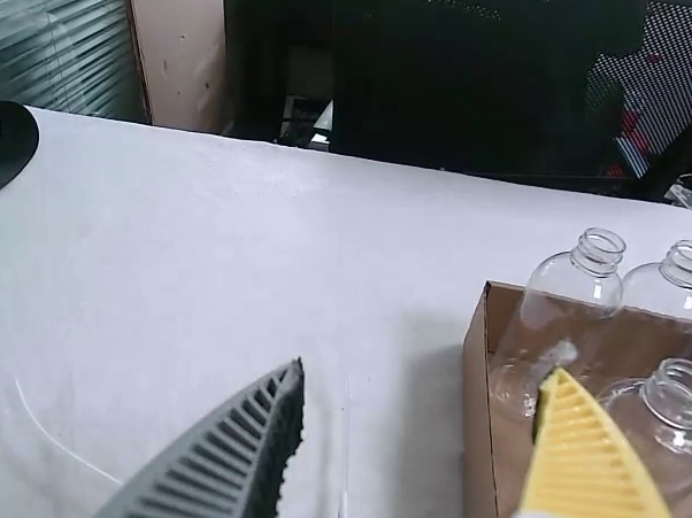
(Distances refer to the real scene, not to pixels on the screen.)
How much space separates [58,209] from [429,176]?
1.190ft

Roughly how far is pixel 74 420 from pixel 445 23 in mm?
548

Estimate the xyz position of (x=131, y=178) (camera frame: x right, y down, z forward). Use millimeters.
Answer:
(-212, -79, 514)

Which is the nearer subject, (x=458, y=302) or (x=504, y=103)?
(x=458, y=302)

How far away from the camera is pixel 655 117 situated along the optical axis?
0.691 m

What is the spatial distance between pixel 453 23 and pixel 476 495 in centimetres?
52.1

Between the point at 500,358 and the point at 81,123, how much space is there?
0.522m

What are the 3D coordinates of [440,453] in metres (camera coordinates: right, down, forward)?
(0.057, 0.117, 0.311)

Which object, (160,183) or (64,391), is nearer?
(64,391)

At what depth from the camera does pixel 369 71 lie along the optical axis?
66.5 centimetres

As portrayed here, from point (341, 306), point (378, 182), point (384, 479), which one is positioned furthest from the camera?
point (378, 182)

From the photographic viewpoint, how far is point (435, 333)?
0.387 m

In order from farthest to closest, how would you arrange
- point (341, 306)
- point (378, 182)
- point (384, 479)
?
1. point (378, 182)
2. point (341, 306)
3. point (384, 479)

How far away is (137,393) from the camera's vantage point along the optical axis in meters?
0.324

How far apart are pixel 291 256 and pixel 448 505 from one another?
23.1cm

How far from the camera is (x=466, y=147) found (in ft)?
2.327

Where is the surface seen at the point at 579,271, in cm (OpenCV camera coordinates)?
(12.9, 0.7, 28.9)

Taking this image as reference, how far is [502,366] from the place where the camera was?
354 mm

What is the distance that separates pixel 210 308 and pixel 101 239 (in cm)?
12.8

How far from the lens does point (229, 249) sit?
44.2 centimetres

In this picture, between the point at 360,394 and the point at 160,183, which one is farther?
the point at 160,183

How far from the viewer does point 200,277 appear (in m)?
0.413

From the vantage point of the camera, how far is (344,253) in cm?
45.0
